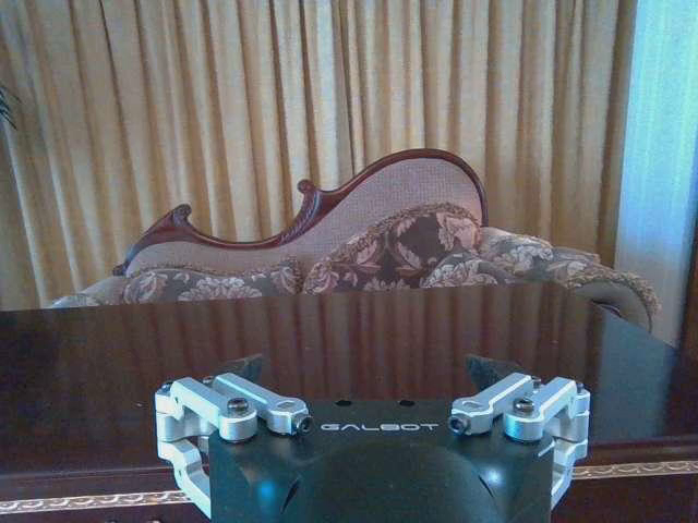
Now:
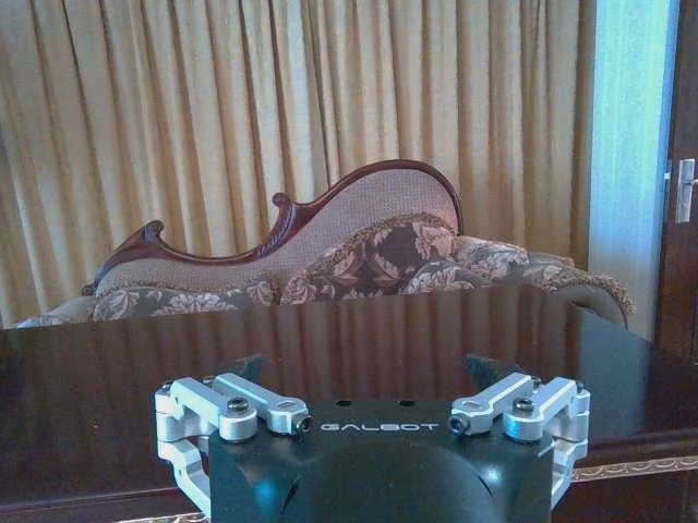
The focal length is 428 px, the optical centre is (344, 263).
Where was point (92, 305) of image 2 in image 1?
[122, 285]
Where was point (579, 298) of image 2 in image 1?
[603, 295]
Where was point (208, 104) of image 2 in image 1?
[236, 89]
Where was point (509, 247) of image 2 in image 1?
[534, 241]
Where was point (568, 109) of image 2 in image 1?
[602, 99]
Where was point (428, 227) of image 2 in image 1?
[452, 218]
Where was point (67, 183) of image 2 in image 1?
[99, 165]
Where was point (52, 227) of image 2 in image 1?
[85, 207]
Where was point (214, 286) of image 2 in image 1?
[239, 269]
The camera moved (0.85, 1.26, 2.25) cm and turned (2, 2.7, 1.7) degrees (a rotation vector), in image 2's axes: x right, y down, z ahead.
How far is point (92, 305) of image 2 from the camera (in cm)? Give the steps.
Same point in image 1: (122, 285)
Lens distortion: small
Without the rotation = (122, 285) rotated by (-2, -2.7, -1.7) degrees = (96, 308)
Parallax in x = 96 − 92 = 4 px, too small to triangulate
Depth by eye ≈ 166.0 cm
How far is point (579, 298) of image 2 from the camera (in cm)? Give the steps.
Same point in image 1: (603, 295)
Lens distortion: small
Without the rotation = (603, 295) rotated by (-2, -2.7, -1.7) degrees = (578, 302)
Parallax in y = 302 − 298 = 4 px, too small to triangulate
Depth by eye ≈ 111.1 cm
